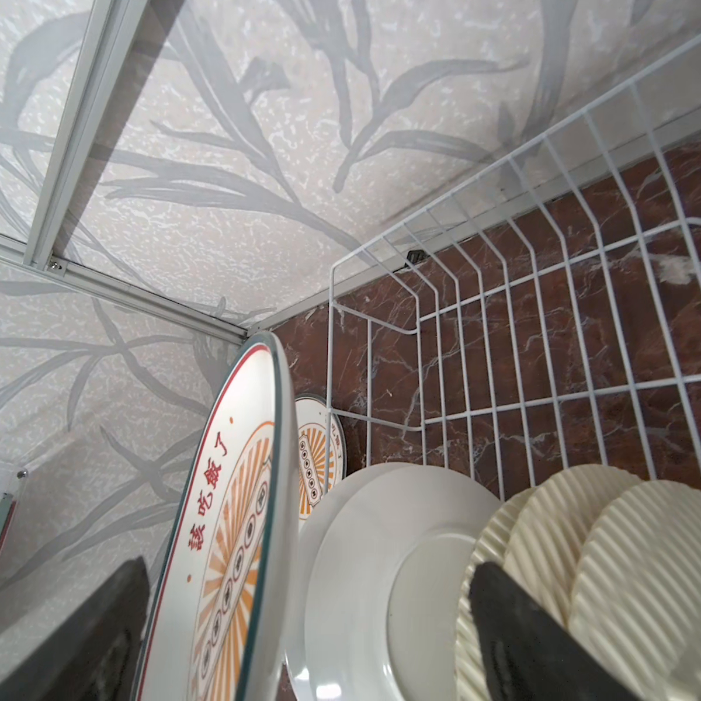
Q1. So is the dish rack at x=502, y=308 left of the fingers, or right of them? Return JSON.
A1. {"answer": "right"}

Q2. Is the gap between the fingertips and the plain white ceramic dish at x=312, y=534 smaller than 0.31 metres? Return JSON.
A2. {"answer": true}

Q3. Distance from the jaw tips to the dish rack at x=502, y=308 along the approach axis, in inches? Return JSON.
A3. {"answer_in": 12.6}

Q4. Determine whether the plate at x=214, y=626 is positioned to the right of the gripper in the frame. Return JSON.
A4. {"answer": false}

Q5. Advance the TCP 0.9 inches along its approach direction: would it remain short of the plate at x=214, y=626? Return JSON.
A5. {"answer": true}

